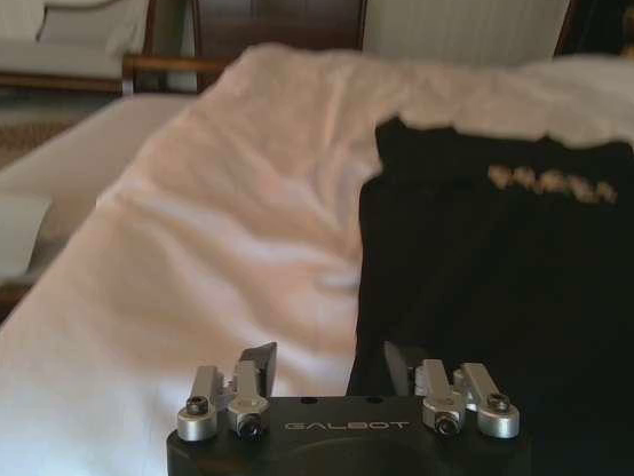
Which lies at a shorter distance from the camera: the surface at x=553, y=274 or the surface at x=537, y=389? the surface at x=537, y=389
Which lies at a shorter distance from the camera: the surface at x=375, y=252 or the surface at x=507, y=57? the surface at x=375, y=252
Which lies at a shorter distance from the camera: the surface at x=437, y=47 or the surface at x=42, y=358? the surface at x=42, y=358
From this vantage point, how far off is the surface at x=529, y=271, in centimetres? Round it. Don't use digits. forty-two centimetres
What's the 3D distance the surface at x=437, y=47 to the surface at x=553, y=274, in centimetres? Round it. Don't use digits. three hundred fifty-seven centimetres
How far from the surface at x=507, y=57 is the surface at x=537, y=389, in centimetres? Round it. Don't use digits. three hundred eighty-eight centimetres
